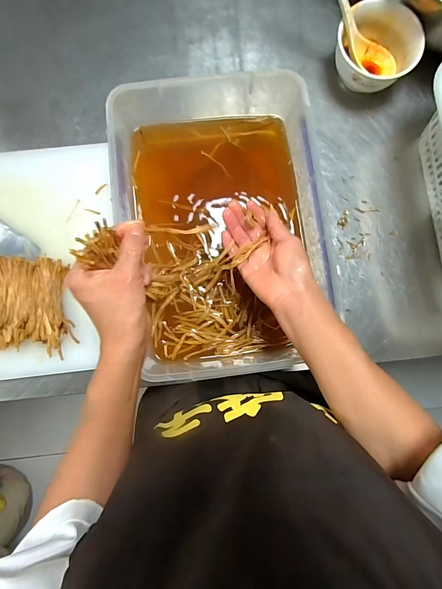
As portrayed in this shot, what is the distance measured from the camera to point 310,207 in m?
0.415

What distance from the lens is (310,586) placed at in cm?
16.4

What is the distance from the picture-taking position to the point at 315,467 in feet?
0.785

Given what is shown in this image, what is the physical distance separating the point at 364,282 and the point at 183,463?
15.23 inches

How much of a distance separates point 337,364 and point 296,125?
1.027ft

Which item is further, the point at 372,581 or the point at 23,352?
the point at 23,352

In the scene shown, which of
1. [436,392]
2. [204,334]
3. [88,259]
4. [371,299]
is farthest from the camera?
[436,392]

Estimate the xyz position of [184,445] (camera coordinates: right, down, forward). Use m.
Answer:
(-0.033, 0.139, 0.301)

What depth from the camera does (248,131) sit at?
1.540ft

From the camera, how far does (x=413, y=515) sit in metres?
0.210

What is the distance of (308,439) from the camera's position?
0.873ft

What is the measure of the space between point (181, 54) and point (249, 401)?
0.573 metres

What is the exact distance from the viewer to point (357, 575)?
169mm

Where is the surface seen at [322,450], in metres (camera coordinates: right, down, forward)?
(0.080, 0.123, 0.255)

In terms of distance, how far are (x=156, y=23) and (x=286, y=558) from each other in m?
0.729

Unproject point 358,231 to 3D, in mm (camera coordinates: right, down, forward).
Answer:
(222, -102, 514)

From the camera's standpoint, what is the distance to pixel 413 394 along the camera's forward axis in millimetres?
1508

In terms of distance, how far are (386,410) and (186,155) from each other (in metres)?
0.407

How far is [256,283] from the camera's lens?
0.347m

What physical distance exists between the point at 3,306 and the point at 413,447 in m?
0.520

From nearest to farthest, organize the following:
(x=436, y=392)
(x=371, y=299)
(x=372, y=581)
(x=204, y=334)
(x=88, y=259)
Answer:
(x=372, y=581) → (x=88, y=259) → (x=204, y=334) → (x=371, y=299) → (x=436, y=392)

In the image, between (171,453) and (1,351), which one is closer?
(171,453)

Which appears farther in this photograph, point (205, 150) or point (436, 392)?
point (436, 392)
